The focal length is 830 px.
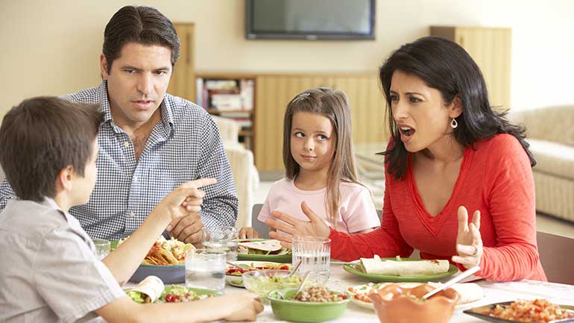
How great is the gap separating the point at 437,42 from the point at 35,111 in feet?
3.68

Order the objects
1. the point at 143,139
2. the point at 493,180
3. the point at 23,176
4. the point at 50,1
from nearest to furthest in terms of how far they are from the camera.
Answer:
the point at 23,176 < the point at 493,180 < the point at 143,139 < the point at 50,1

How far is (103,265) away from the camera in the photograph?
60.2 inches

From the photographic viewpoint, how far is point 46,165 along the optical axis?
1554 mm

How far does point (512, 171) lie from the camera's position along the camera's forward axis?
84.0 inches

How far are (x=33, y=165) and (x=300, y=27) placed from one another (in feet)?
23.8

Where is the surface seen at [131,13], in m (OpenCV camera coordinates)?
(-0.46, -0.44, 2.48)

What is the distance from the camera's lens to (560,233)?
6070mm

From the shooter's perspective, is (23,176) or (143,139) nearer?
(23,176)

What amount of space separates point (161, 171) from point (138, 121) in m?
0.17

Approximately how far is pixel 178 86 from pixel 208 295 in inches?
265

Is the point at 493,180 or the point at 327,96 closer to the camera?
the point at 493,180

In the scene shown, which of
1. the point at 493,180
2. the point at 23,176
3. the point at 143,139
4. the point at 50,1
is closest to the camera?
the point at 23,176

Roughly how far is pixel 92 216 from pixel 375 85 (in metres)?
6.50

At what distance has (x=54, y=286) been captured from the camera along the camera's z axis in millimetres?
1476

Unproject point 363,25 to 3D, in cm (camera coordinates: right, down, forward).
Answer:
(81, -143, 880)

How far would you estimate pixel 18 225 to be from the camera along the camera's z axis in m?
1.51

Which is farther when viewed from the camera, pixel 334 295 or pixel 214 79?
pixel 214 79

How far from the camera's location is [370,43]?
354 inches

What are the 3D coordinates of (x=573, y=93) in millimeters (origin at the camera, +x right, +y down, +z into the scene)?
(3320, -786, 9648)

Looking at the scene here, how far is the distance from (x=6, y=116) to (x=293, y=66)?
7325 mm

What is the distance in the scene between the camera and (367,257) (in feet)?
7.48

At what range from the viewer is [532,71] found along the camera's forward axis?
9516 millimetres
